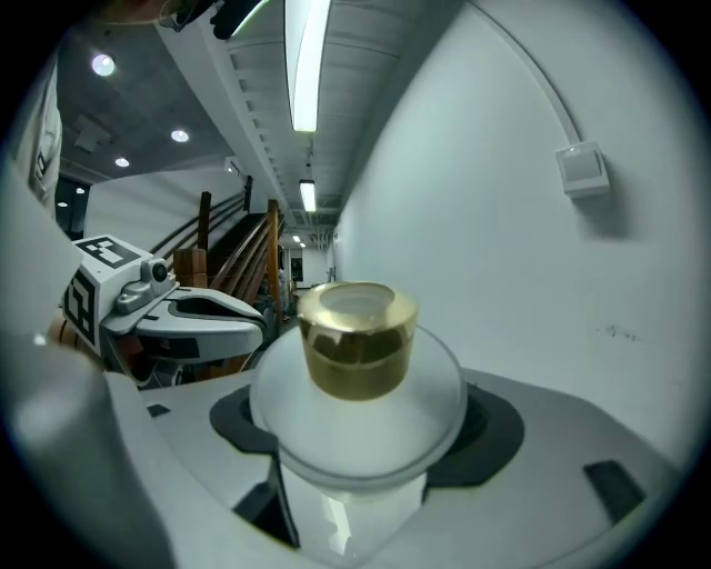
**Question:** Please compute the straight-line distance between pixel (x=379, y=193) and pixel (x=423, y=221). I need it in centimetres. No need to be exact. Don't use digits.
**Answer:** Sixty-five centimetres.

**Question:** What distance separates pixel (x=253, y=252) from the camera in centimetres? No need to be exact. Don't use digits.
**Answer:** One hundred eighty-five centimetres.

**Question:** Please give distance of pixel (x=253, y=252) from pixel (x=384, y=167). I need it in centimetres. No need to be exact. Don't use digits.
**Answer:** One hundred seventy-three centimetres.

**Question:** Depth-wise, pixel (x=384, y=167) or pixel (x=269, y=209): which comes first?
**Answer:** Pixel (x=384, y=167).

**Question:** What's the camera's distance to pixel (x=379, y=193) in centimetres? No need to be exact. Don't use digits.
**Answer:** One hundred fifteen centimetres.

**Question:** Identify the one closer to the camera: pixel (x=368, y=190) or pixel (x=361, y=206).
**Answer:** Pixel (x=368, y=190).

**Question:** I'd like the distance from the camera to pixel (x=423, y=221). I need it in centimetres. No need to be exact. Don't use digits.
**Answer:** Sixty-six centimetres.

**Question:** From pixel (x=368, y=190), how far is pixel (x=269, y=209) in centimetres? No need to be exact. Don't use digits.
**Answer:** Two hundred one centimetres.

